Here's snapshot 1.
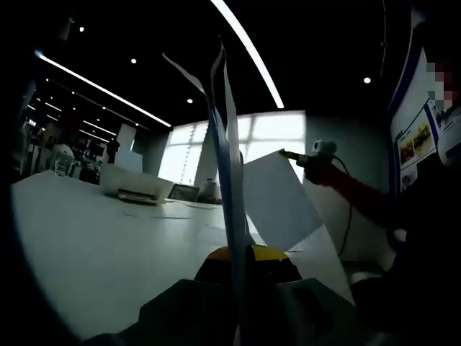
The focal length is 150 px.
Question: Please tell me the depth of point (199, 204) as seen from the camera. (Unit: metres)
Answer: 1.26 m.

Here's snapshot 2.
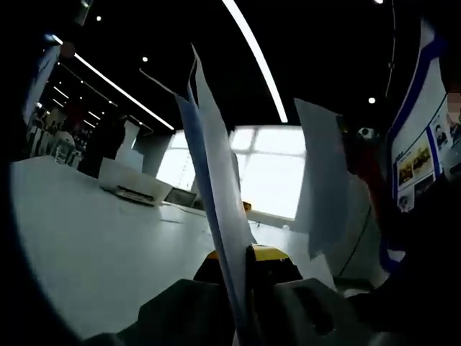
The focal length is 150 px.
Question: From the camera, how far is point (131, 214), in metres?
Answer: 0.38 m.

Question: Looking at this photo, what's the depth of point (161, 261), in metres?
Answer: 0.20 m.

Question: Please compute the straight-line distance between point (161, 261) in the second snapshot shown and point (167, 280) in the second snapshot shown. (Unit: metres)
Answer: 0.06 m.

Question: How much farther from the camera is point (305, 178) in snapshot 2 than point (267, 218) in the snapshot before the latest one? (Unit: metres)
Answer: 2.03 m.

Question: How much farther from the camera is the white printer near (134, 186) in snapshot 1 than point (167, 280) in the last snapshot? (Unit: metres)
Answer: 0.49 m.

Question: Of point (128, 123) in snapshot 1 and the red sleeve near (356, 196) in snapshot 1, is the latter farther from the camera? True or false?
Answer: False.

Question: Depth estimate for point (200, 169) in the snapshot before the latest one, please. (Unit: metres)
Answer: 3.39 m.

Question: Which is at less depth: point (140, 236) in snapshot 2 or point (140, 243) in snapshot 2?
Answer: Point (140, 243) in snapshot 2.

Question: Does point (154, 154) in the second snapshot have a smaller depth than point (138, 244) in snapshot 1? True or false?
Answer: False.

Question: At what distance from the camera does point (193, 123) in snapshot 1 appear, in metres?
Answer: 4.01 m.

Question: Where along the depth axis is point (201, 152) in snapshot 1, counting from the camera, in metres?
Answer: 3.53 m.

